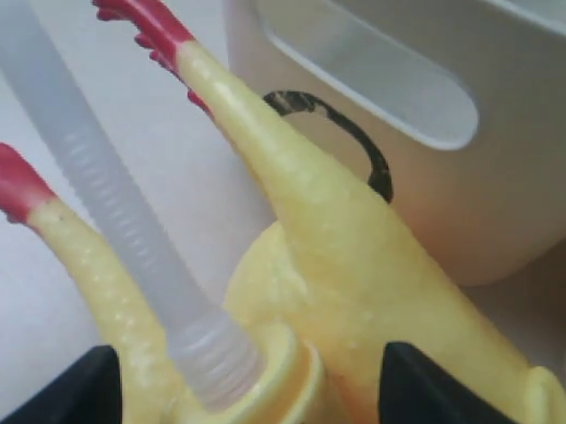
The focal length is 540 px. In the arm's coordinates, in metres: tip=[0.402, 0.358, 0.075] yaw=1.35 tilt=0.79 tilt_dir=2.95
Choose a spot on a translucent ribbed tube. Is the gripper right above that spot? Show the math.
Translucent ribbed tube: pixel (217, 359)
Going straight down, the gripper lands at: (249, 381)
Error right in the image ≈ -0.007 m
Error up in the image ≈ 0.004 m
Image right, in the arm's axes = (cos(yaw), sin(yaw)) = (cos(1.35), sin(1.35)) = (0.219, 0.976)
Image up, in the arm's axes = (-sin(yaw), cos(yaw)) = (-0.976, 0.219)
Move = error right × image right + error up × image up = -0.007 × (0.219, 0.976) + 0.004 × (-0.976, 0.219) = (-0.005, -0.006) m
Target = tip + move = (0.402, 0.358) + (-0.005, -0.006) = (0.397, 0.352) m
Length of the move = √((-0.005)² + (-0.006)²) = 0.008 m
Lined up (within 0.02 m)? 0.008 < 0.02, so yes
